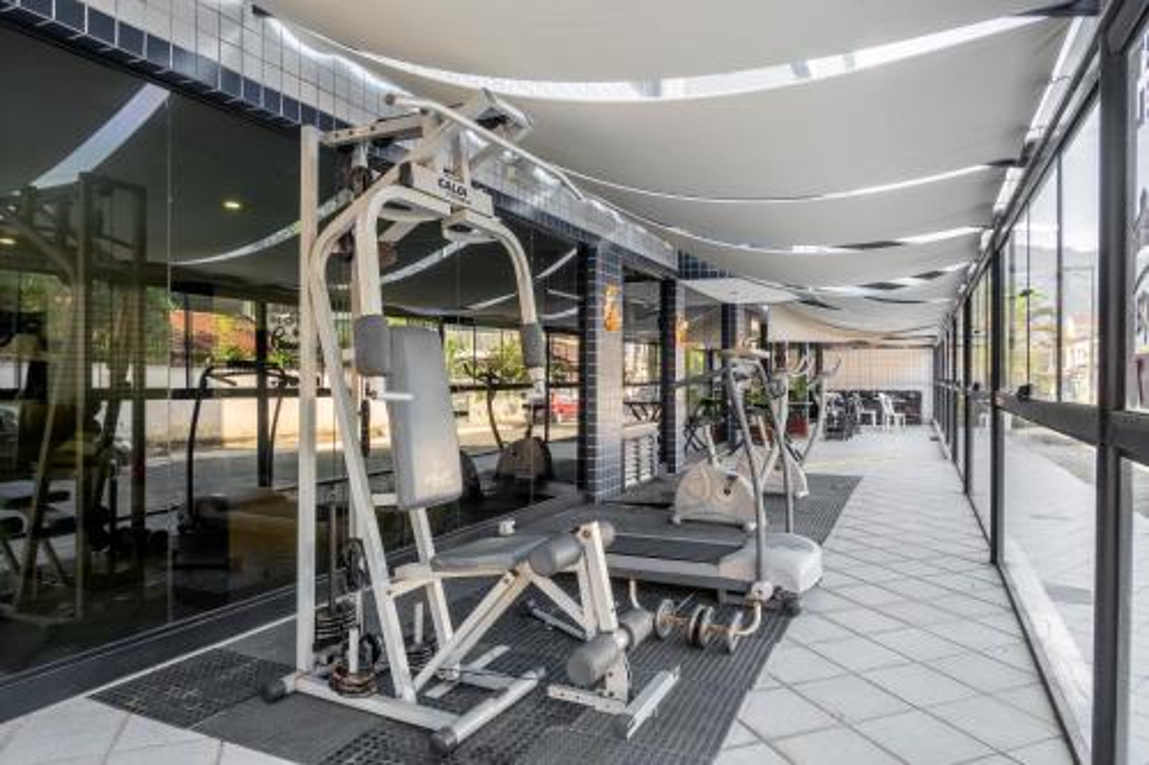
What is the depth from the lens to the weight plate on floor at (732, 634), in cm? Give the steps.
Edge pixels: (738, 609), (726, 653)
Physical size parallel to the image plane ≈ 21.2 cm
Size in the image = √((738 - 726)² + (653 - 609)²) = 46 px
Focal length ≈ 740 px
Distance = focal length · physical size / size in the image = 740 · 21.2 / 46 = 341.0 cm
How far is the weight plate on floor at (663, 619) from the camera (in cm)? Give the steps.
Edge pixels: (666, 597), (662, 640)
Physical size parallel to the image plane ≈ 20.7 cm
Size in the image = √((666 - 662)² + (640 - 597)²) = 43 px
Distance = focal length · physical size / size in the image = 740 · 20.7 / 43 = 356.2 cm
